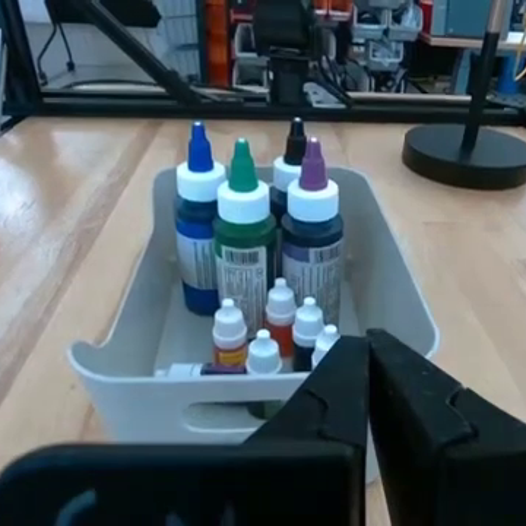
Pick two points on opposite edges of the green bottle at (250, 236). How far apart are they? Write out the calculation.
Actual size ≈ 3.2 cm
Endpoints: (213, 238), (275, 235)
Size in pixels = √((275 − 213)² + (238 − 235)²) = 62 px
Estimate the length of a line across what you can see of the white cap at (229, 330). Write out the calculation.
Actual size ≈ 2.5 cm
Endpoints: (229, 300), (229, 348)
Size in pixels = 348 − 300 = 48 px
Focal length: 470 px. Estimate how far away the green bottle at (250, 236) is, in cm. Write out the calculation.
Distance from the camera = focal length × actual size / size in pixels = 470 × 3.2 / 62 = 24.3 cm
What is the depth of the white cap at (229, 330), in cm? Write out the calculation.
Distance from the camera = focal length × actual size / size in pixels = 470 × 2.5 / 48 = 24.5 cm
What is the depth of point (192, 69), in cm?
248.1
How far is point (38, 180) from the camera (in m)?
0.47
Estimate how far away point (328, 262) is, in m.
0.26
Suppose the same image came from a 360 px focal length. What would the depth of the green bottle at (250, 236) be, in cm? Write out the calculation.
Distance from the camera = focal length × actual size / size in pixels = 360 × 3.2 / 62 = 18.6 cm
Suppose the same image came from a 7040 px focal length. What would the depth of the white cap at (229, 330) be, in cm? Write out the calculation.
Distance from the camera = focal length × actual size / size in pixels = 7040 × 2.5 / 48 = 366.7 cm
